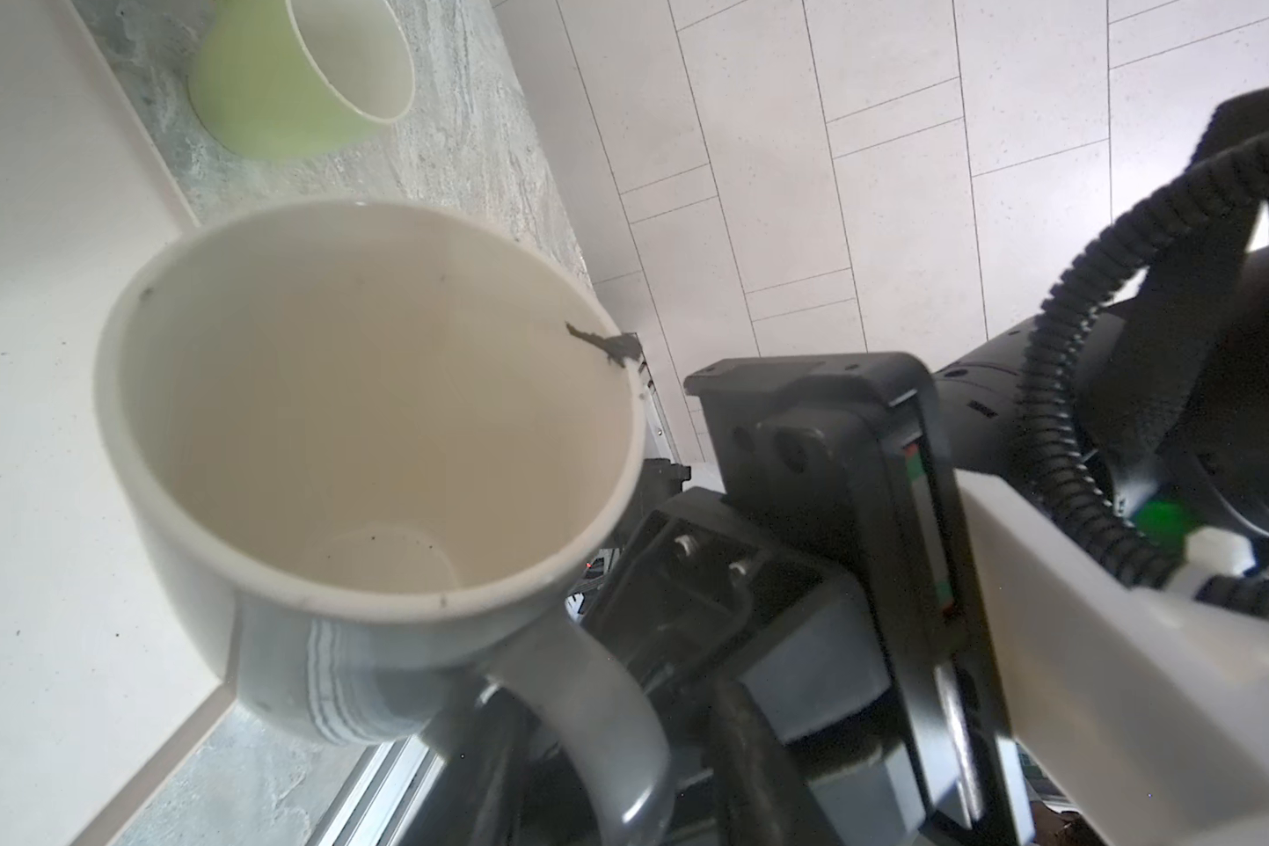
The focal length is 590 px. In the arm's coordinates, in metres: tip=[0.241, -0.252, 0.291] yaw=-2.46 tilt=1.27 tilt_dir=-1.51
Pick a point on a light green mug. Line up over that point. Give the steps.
Light green mug: at (292, 63)
Where the gripper would land: (609, 719)
Error right in the image ≈ 0.012 m, after correcting for the viewing angle (in raw pixels, the point is left of the landing spot)
Error up in the image ≈ 0.256 m
Image right, in the arm's axes = (cos(yaw), sin(yaw)) = (cos(-2.46), sin(-2.46)) = (-0.777, -0.630)
Image up, in the arm's axes = (-sin(yaw), cos(yaw)) = (0.630, -0.777)
Move = error right · image right + error up · image up = 0.012 · (-0.777, -0.630) + 0.256 · (0.630, -0.777) = (0.152, -0.206) m
Goal = tip + move = (0.241, -0.252) + (0.152, -0.206) = (0.393, -0.458) m
Distance to move = √(0.152² + (-0.206)²) = 0.256 m
Lined up to begin with (within 0.02 m)? 0.256 ≥ 0.02, so no
